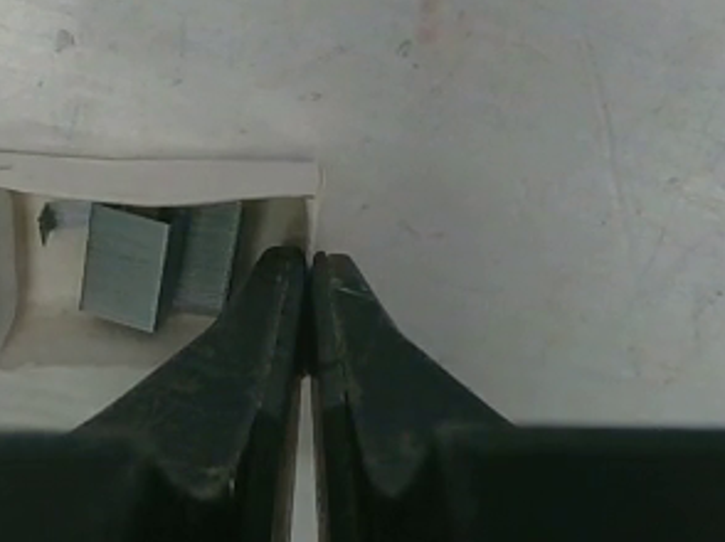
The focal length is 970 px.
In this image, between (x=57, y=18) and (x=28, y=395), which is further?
(x=28, y=395)

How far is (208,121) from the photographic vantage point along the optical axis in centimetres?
14.2

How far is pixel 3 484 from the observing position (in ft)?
0.108

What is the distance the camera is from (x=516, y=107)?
145 millimetres

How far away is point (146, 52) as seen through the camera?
136mm

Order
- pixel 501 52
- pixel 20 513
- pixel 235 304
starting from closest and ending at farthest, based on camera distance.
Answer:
1. pixel 20 513
2. pixel 235 304
3. pixel 501 52

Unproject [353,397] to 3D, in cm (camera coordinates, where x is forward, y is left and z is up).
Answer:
(9.0, 0.1, -1.1)

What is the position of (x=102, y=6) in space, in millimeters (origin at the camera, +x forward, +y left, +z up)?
(133, 37, 37)

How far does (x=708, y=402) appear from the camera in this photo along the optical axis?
17.1 cm

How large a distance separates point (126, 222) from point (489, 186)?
0.180ft

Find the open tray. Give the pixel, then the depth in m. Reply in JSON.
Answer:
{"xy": [48, 331], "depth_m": 0.151}

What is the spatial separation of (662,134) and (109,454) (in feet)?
0.418

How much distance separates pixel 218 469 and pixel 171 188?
7.7cm

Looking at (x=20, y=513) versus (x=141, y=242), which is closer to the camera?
(x=20, y=513)

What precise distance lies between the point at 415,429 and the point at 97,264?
0.076 m

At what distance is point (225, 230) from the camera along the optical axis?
146 millimetres

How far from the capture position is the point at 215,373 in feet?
0.311

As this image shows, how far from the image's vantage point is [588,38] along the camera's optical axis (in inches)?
5.55
